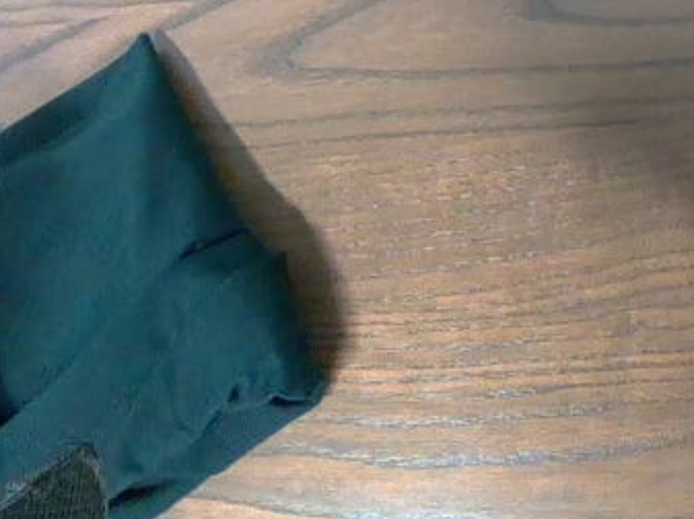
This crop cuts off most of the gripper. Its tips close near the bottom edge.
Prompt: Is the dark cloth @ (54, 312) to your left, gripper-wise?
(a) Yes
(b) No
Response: a

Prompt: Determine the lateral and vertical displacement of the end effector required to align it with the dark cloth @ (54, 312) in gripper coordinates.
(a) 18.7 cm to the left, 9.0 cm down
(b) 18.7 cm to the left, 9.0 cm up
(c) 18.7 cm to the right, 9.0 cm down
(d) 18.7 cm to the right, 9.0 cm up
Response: a

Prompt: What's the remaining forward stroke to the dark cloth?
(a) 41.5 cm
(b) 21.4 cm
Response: b

